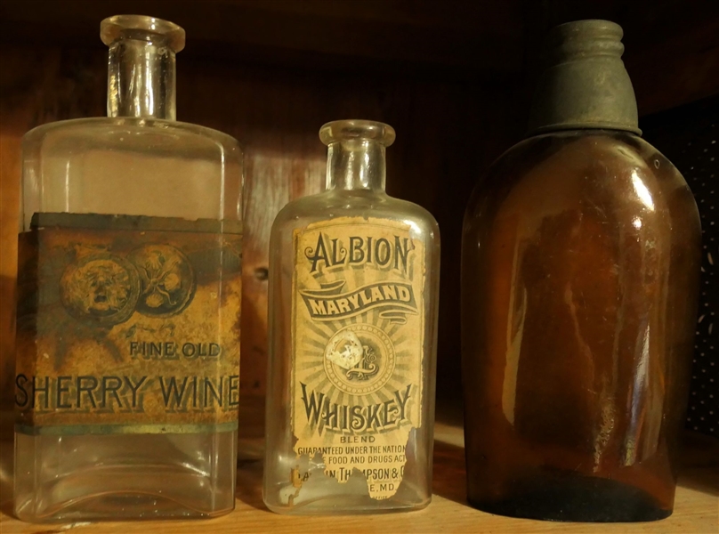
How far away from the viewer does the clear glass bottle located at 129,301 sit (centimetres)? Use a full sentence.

The clear glass bottle located at 129,301 lies at roughly 41.4 cm from the camera.

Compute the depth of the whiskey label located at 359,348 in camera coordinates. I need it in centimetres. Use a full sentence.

The camera is separated from the whiskey label located at 359,348 by 42.6 cm.

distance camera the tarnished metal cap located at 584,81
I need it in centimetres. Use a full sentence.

The tarnished metal cap located at 584,81 appears at a camera distance of 43.8 cm.

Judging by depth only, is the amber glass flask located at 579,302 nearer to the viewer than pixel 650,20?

Yes.

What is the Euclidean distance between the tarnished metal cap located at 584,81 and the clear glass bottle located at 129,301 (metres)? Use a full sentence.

In the real scene, the tarnished metal cap located at 584,81 and the clear glass bottle located at 129,301 are separated by 0.202 m, point to point.

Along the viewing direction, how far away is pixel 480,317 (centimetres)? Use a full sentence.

Along the camera's viewing axis, pixel 480,317 is 44.5 cm out.

